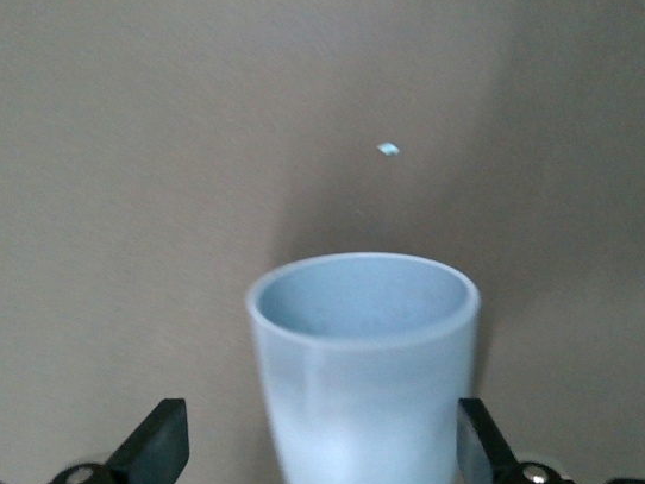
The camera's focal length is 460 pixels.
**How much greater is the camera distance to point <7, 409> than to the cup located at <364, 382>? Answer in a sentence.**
The range offset of point <7, 409> beyond the cup located at <364, 382> is 9 cm.

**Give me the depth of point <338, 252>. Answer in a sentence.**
Judging by eye, point <338, 252> is 20 cm from the camera.

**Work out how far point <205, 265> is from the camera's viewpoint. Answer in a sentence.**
In this image, the depth of point <205, 265> is roughly 20 cm.

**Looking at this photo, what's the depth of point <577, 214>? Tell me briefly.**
The depth of point <577, 214> is 19 cm.

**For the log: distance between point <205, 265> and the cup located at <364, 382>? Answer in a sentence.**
In the real scene, point <205, 265> and the cup located at <364, 382> are separated by 10 cm, point to point.

